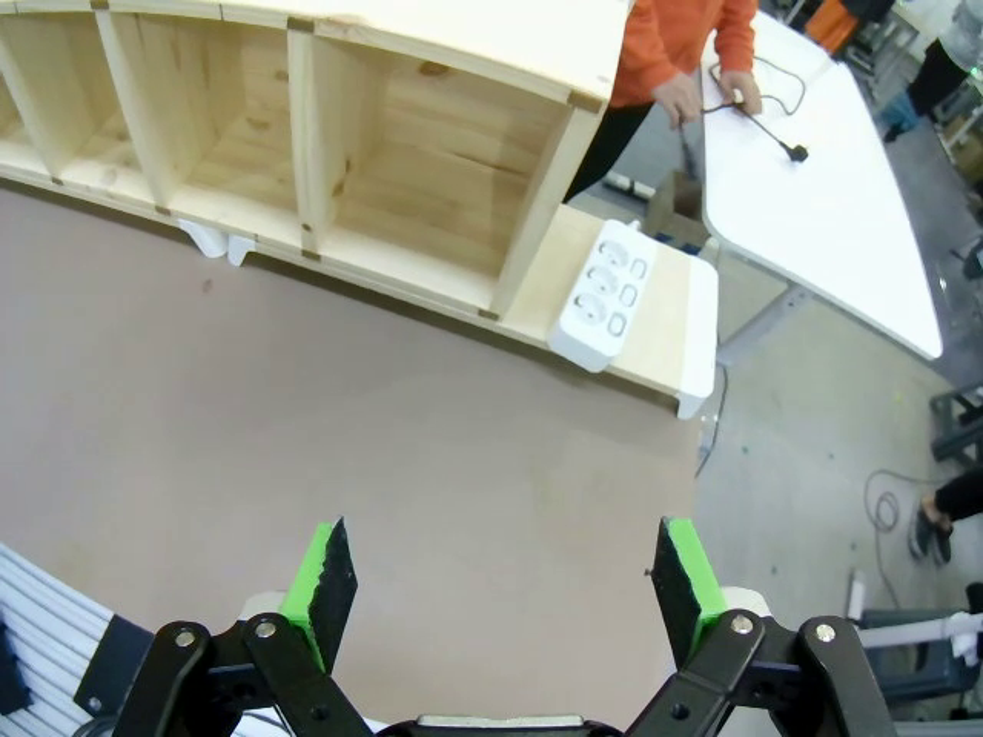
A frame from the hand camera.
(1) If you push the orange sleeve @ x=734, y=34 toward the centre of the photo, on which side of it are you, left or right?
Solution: Right.
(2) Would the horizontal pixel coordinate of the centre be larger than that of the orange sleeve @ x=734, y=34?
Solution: No.
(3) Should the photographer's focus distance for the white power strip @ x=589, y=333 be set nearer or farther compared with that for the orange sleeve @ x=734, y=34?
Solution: Nearer.
